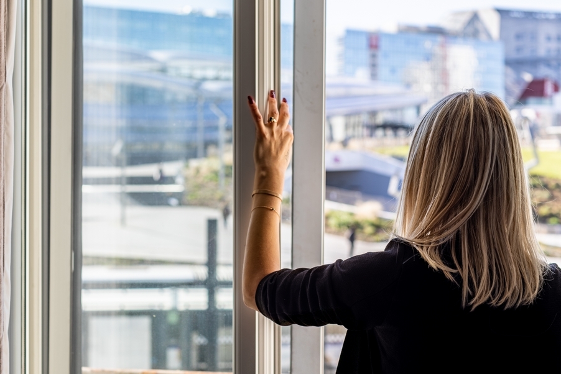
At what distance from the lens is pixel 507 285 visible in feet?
2.94

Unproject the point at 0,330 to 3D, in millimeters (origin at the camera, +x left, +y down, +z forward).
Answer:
(533, 274, 1111)

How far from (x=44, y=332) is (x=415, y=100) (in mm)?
1480

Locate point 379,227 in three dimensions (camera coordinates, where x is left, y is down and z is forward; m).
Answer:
(-0.47, 0.19, 2.68)

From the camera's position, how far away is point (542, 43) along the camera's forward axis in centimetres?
235

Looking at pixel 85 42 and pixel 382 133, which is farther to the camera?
pixel 382 133

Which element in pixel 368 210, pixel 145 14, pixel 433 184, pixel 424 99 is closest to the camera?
pixel 433 184

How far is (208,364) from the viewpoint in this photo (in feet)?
4.03

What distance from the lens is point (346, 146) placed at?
230 cm

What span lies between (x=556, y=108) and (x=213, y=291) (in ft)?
4.94

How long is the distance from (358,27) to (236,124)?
1.11 meters

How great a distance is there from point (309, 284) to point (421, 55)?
1506 millimetres

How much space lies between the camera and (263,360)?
3.83ft

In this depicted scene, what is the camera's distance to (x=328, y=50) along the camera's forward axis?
1.15 meters

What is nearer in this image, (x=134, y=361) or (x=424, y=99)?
(x=134, y=361)

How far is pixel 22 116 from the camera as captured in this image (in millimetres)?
1246

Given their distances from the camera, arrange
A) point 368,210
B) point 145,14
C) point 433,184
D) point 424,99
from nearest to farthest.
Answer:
1. point 433,184
2. point 145,14
3. point 424,99
4. point 368,210

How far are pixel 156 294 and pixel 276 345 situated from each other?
28 centimetres

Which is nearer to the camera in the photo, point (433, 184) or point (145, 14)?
point (433, 184)

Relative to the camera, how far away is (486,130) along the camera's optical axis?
97 cm

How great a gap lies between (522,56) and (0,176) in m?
2.01

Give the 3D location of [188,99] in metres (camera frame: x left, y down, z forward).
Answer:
(0.19, -0.19, 1.21)

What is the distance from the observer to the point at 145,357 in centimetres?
126
